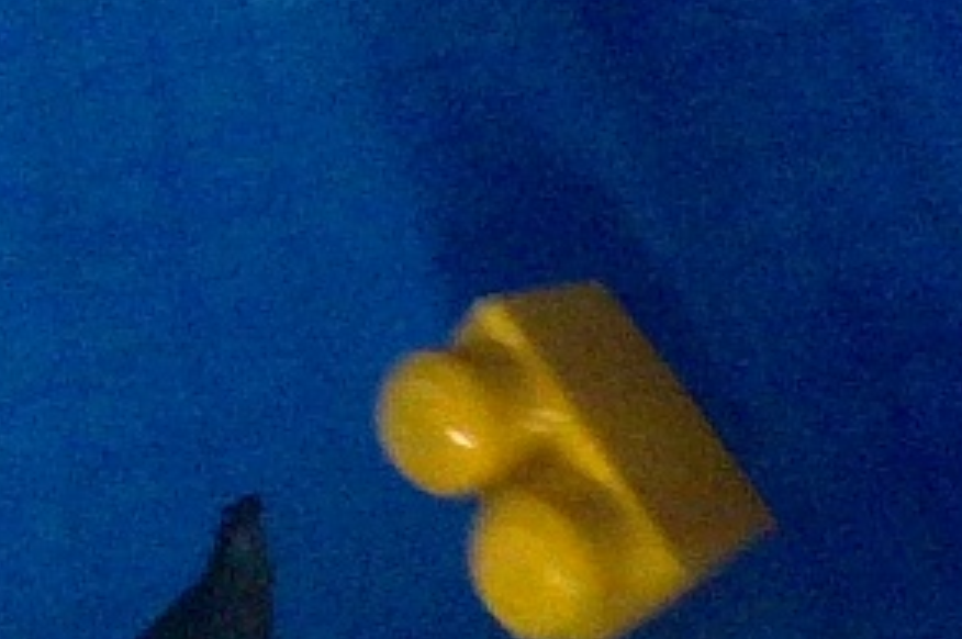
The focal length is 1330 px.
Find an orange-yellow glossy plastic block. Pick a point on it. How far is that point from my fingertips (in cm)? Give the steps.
Where the fingertips would meet: pixel (685, 628), depth ≈ 10.0 cm
Orange-yellow glossy plastic block: pixel (548, 416), depth ≈ 27.2 cm
Forward = object depth − fingertip depth = 27.2 − 10.0 = 17.2 cm
Right of the fingertips ≈ -1.3 cm
Down from the fingertips ≈ -0.4 cm
Straight-line distance = √(forward² + right² + down²) = √(17.2² + (-1.3)² + (-0.4)²) = 17.3 cm
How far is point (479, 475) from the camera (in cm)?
26.2
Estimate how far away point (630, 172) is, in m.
0.319
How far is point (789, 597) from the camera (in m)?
0.267
